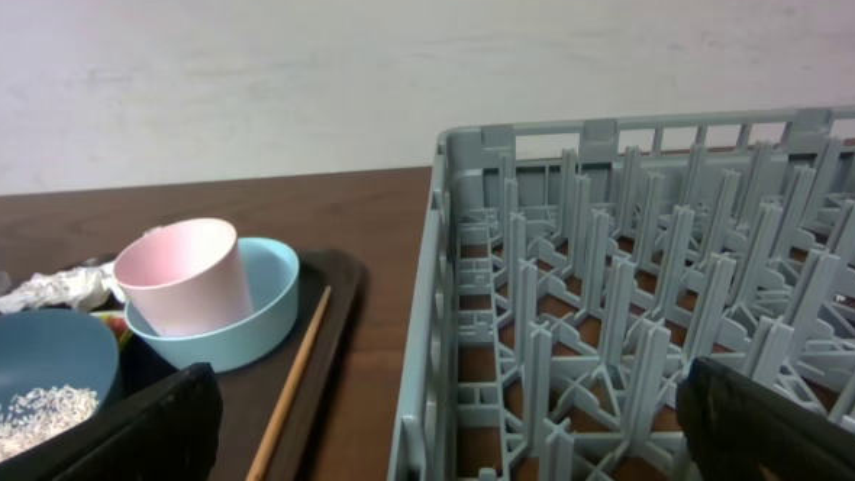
**If you subtract the horizontal image position of the rice from that of the pink cup, measured from the left edge, is the result positive?**
yes

**Scanning the image like a line of English text, which would you come to first, the pink cup or the rice?**
the rice

**If this photo were rotated a quarter turn anticlockwise, which part would the light blue bowl at pixel [235, 345] end up in, bottom or top?**
bottom

